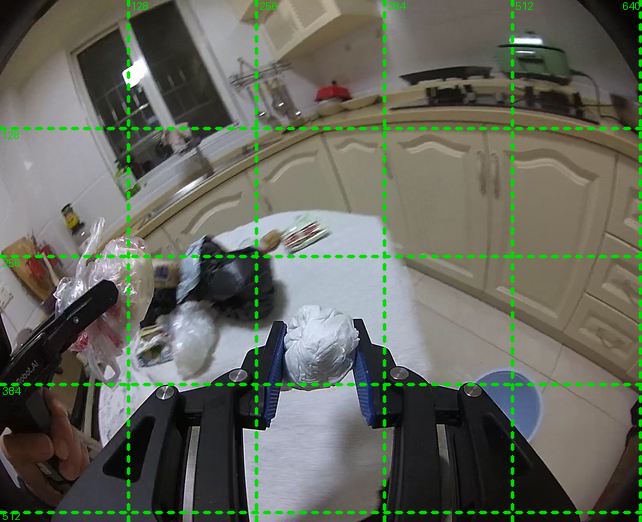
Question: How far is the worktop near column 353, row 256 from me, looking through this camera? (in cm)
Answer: 31 cm.

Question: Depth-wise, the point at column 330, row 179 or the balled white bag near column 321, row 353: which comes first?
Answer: The balled white bag near column 321, row 353.

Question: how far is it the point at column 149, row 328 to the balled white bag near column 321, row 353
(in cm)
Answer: 35 cm.

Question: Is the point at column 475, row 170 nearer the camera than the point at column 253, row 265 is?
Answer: No.

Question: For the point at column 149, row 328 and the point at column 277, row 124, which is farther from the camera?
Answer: The point at column 277, row 124.

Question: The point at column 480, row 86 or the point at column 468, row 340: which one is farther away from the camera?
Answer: The point at column 468, row 340.

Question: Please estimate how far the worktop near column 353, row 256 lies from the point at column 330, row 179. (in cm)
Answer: 100 cm.

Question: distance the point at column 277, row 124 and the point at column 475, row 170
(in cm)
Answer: 136 cm.

